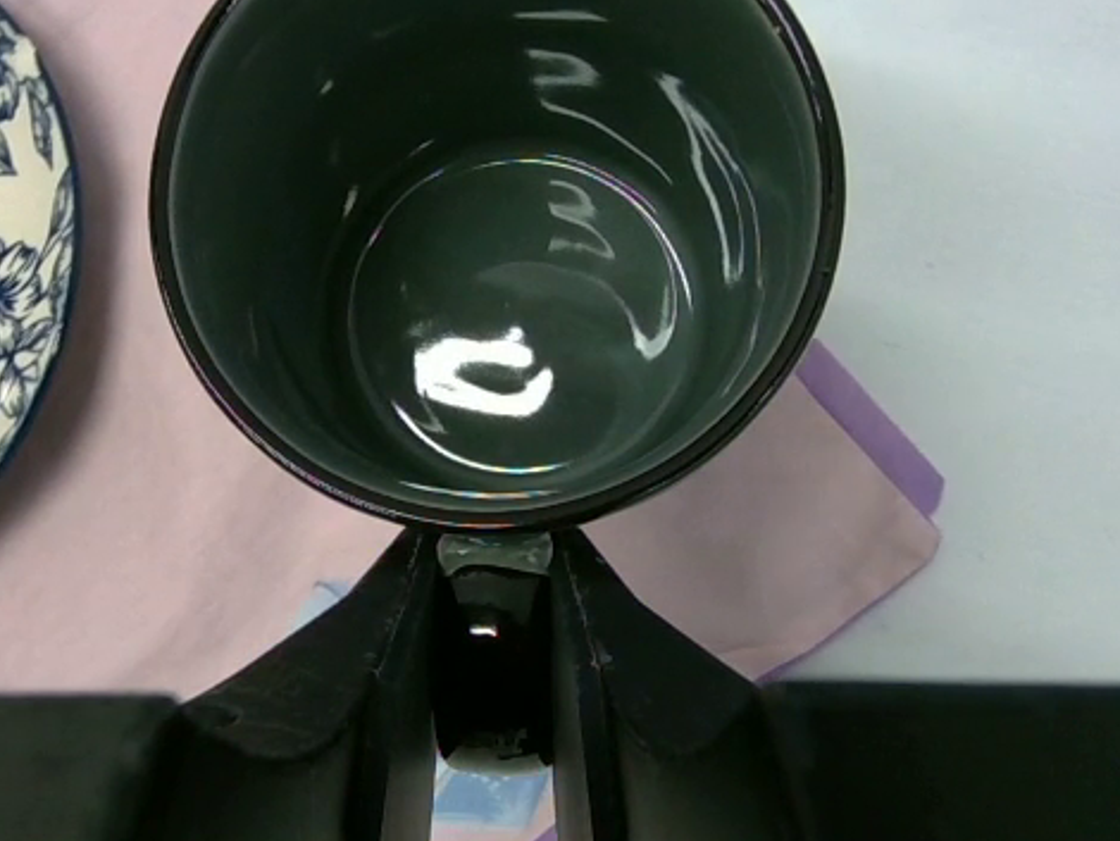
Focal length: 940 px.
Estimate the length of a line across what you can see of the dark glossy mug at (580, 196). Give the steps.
Actual size ≈ 8.9 cm
Edges: (153, 196), (842, 196)
Size in the image = 842 − 153 = 689 px
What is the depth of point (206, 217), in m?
0.129
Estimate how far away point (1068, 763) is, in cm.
3.2
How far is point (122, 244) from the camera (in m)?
0.269
